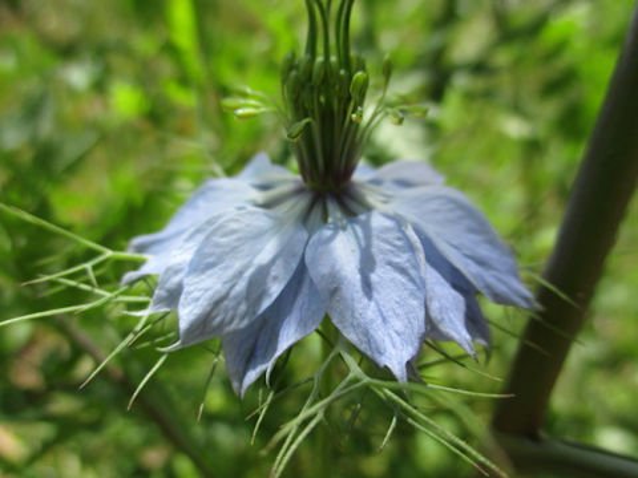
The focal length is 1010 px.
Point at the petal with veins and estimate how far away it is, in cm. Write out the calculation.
Position in the image: (371, 286)
Edge pixels: (343, 219), (406, 379)
Size in the image = √((406 − 343)² + (379 − 219)²) = 172 px
Physical size ≈ 1.6 cm
Distance = focal length × physical size ÷ size in the image = 1010 × 1.6 ÷ 172 = 9.4 cm
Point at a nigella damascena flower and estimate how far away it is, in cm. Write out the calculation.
Position in the image: (328, 266)
Edge pixels: (125, 278), (512, 262)
Size in the image = √((512 − 125)² + (278 − 262)²) = 387 px
Physical size ≈ 3.8 cm
Distance = focal length × physical size ÷ size in the image = 1010 × 3.8 ÷ 387 = 9.9 cm
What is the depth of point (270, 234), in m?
0.102
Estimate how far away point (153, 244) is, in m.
0.112
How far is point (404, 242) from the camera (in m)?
0.099
